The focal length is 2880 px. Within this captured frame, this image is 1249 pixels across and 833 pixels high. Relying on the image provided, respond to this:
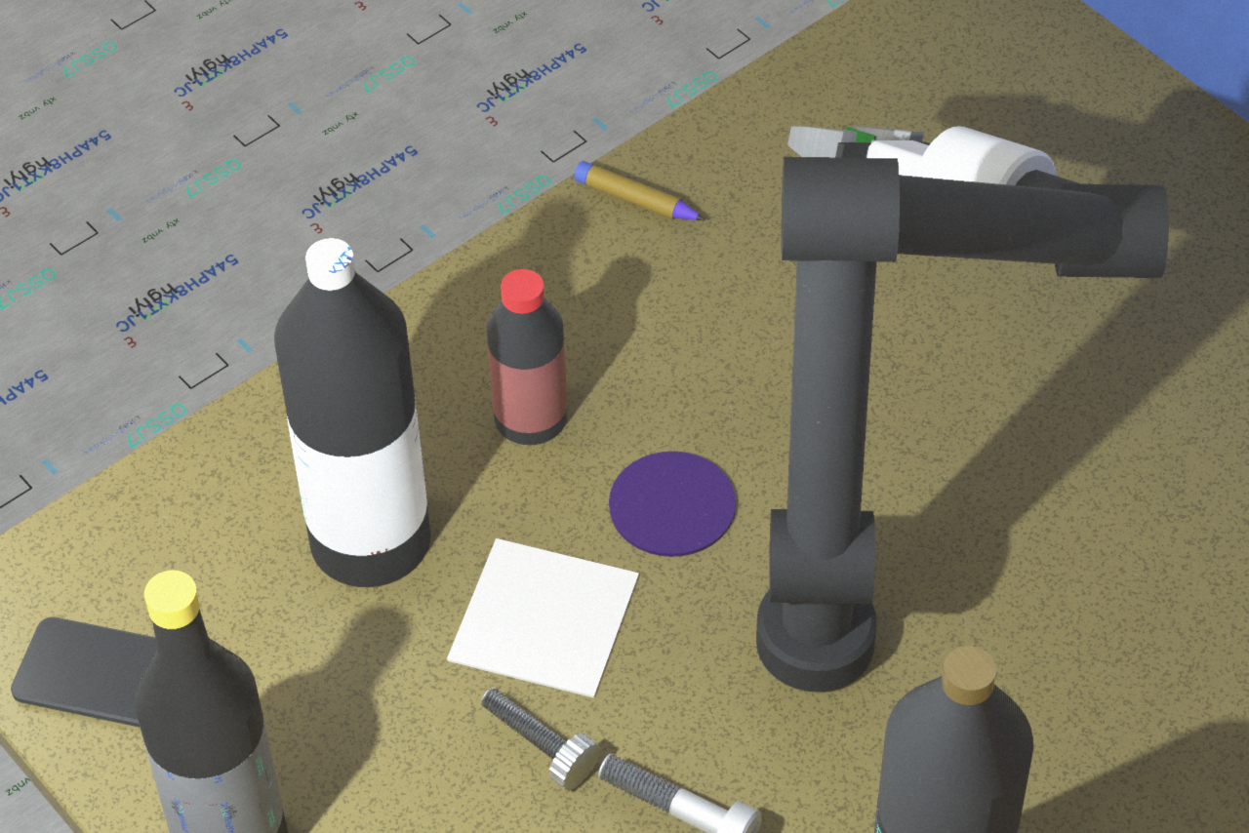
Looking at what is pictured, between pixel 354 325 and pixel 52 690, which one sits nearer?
pixel 354 325

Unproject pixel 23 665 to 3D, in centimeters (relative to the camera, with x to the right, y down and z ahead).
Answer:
(-42.1, 17.5, 201.7)

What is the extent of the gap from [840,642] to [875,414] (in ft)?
0.762

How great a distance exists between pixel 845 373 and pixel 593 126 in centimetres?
141.2

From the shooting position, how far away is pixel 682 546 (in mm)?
2077

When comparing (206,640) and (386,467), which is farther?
(386,467)

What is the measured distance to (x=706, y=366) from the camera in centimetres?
218.4

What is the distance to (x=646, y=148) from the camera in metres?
2.323

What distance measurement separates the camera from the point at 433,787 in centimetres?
196.1

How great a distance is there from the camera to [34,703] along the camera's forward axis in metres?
2.003

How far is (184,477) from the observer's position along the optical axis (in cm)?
212.6

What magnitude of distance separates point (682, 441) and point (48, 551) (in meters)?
0.471

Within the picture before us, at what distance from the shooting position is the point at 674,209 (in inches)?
89.12

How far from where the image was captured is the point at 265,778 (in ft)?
6.047

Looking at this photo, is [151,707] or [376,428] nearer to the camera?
[151,707]

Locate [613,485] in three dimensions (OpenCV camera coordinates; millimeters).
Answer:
(-8, 50, 2111)

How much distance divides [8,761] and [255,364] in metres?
0.511

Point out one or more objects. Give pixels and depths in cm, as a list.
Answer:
- bottle (203, 723): 175.9 cm
